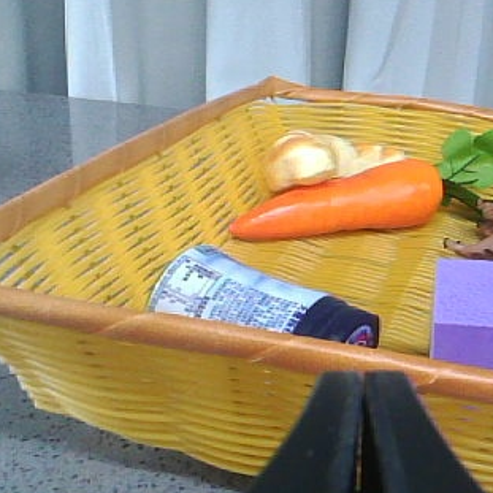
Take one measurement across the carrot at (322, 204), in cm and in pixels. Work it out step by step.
Actual size ≈ 13.1 cm
Edges: (238, 217), (443, 187)
Size in pixels = √((443 − 238)² + (217 − 187)²) = 207 px
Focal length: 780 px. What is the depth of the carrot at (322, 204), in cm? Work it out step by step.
Depth = focal length × actual size ÷ size in pixels = 780 × 13.1 ÷ 207 = 49.4 cm
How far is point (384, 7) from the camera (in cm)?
70.8
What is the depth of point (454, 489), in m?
0.08
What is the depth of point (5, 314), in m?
0.23
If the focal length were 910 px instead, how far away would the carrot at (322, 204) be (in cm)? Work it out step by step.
Depth = focal length × actual size ÷ size in pixels = 910 × 13.1 ÷ 207 = 57.6 cm
